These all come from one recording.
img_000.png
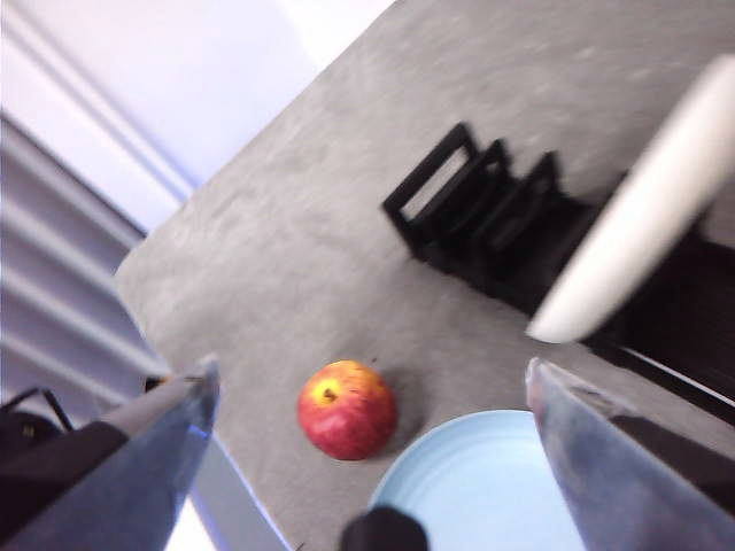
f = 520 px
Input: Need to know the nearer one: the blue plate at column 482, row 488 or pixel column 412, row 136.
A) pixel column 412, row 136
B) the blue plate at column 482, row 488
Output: B
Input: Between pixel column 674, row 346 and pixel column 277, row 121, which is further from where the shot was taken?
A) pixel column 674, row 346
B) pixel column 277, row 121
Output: B
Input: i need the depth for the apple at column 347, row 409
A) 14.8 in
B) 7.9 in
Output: A
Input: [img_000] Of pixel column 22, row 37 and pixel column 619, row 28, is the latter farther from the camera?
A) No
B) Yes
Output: A
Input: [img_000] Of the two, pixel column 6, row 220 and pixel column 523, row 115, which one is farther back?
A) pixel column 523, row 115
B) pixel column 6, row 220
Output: B
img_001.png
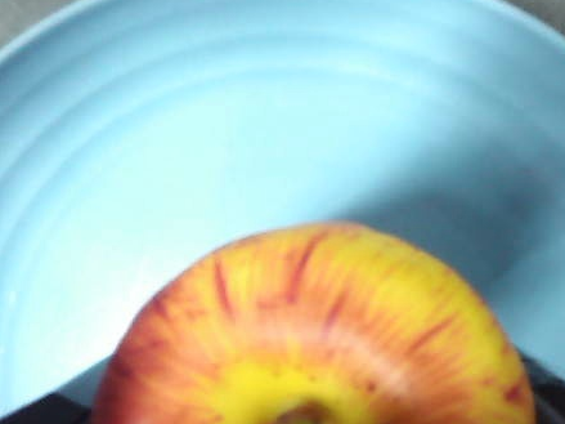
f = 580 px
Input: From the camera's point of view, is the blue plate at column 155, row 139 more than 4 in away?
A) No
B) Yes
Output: B
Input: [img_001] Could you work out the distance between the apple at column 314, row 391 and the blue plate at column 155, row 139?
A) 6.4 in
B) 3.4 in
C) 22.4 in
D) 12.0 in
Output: B
